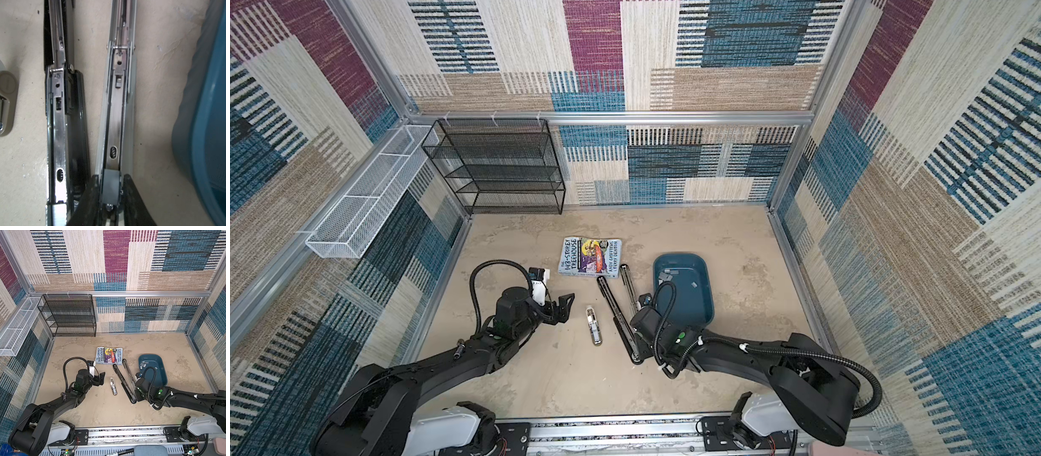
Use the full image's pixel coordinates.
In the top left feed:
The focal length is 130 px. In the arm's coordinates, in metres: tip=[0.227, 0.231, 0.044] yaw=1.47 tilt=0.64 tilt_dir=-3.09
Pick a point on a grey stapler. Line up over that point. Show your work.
Grey stapler: pixel (116, 117)
Spot straight below the gripper: (110, 184)
Gap right in the image ≈ 0.005 m
Gap up in the image ≈ 0.047 m
Image right, in the arm's axes = (cos(yaw), sin(yaw)) = (cos(1.47), sin(1.47)) = (0.101, 0.995)
Image up, in the arm's axes = (-sin(yaw), cos(yaw)) = (-0.995, 0.101)
Move = gap right · image right + gap up · image up = 0.005 · (0.101, 0.995) + 0.047 · (-0.995, 0.101) = (-0.046, 0.010) m
New position = tip + move = (0.227, 0.231) + (-0.046, 0.010) = (0.181, 0.241) m
Distance to move = √((-0.046)² + 0.010²) = 0.047 m
Already lined up (within 0.02 m)? 0.047 ≥ 0.02, so no
